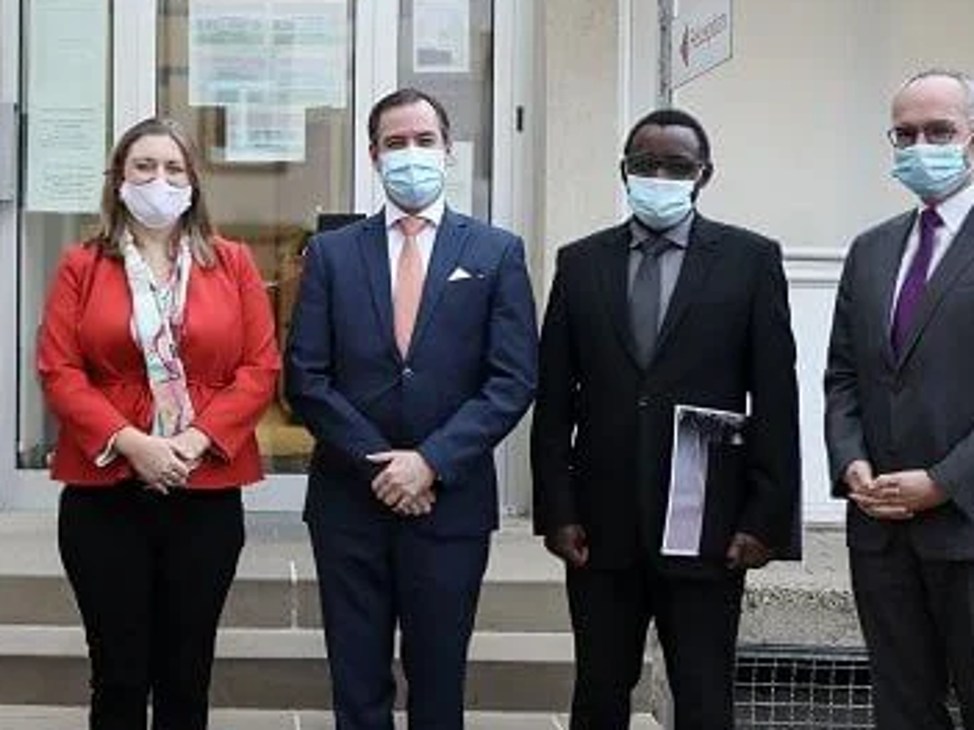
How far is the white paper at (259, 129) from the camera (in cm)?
757.4
